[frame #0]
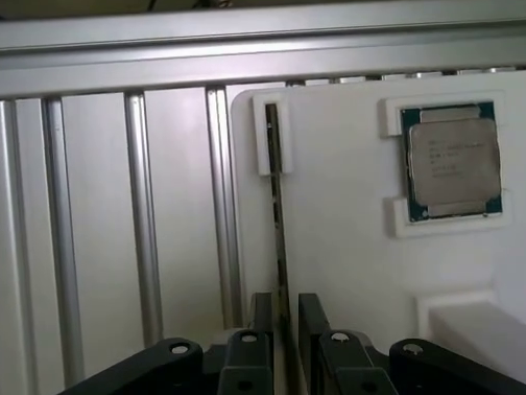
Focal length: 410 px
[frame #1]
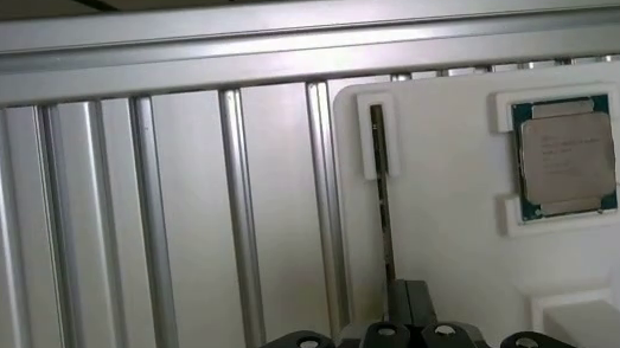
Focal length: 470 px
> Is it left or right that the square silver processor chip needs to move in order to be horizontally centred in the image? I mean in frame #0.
Left
